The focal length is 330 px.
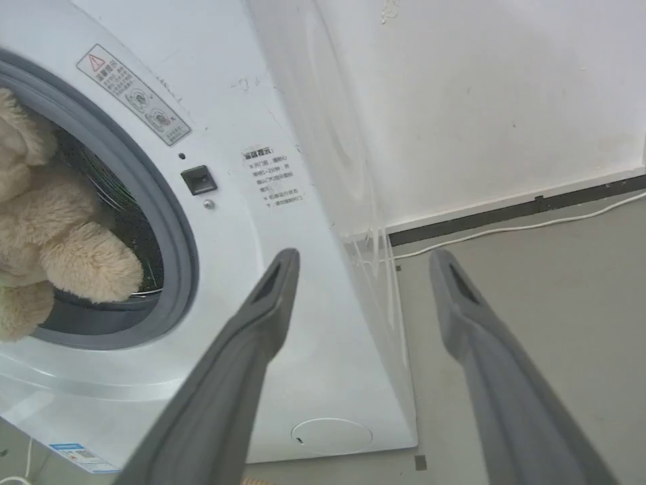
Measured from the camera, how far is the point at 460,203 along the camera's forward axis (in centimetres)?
83.1

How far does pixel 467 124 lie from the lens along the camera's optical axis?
724 mm

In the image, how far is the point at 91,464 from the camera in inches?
23.98

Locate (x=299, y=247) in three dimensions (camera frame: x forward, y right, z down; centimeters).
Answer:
(28.3, -1.9, 0.4)

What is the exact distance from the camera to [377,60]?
68.7 centimetres

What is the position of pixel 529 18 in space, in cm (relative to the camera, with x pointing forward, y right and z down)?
(59.6, 40.4, -44.2)

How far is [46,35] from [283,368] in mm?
353

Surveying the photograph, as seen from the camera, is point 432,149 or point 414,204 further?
point 414,204

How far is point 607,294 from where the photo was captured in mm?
571

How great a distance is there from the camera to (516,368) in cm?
6.7

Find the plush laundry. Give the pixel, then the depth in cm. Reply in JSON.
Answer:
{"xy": [15, 222], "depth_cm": 29.7}

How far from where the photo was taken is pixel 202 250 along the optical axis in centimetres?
32.6

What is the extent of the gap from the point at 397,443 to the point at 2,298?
49.6cm

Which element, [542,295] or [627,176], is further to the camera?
[627,176]

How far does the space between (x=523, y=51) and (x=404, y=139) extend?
296 mm

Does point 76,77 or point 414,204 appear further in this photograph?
point 414,204

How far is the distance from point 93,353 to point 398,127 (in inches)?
27.35

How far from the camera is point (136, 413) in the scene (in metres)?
0.476
